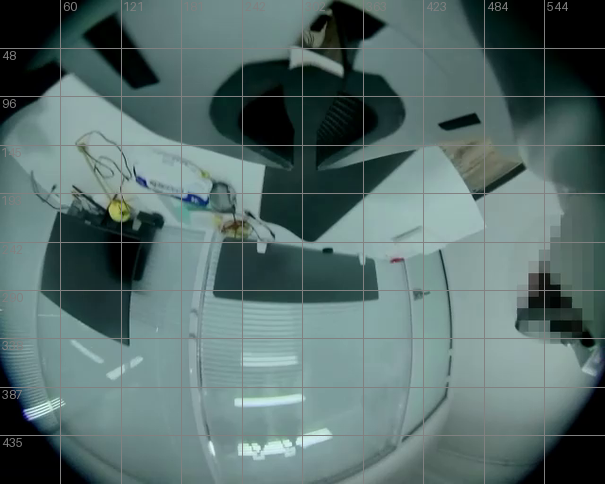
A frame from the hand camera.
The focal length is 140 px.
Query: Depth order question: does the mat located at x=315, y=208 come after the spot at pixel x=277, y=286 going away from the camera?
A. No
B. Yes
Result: A. No
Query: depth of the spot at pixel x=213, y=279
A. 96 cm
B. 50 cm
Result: B. 50 cm
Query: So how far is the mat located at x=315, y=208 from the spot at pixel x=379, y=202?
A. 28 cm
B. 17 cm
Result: B. 17 cm
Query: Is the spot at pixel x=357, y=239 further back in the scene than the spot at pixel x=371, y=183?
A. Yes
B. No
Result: A. Yes
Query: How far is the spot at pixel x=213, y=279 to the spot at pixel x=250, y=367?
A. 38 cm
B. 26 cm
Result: A. 38 cm
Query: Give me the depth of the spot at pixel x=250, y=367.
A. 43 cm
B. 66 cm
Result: A. 43 cm
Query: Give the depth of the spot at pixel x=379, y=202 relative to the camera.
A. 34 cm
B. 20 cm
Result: A. 34 cm
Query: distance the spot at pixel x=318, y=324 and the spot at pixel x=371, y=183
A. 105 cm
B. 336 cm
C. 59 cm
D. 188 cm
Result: C. 59 cm
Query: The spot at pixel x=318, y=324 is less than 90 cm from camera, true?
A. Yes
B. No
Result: A. Yes
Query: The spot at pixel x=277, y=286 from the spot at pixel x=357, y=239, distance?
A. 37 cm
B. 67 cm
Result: A. 37 cm
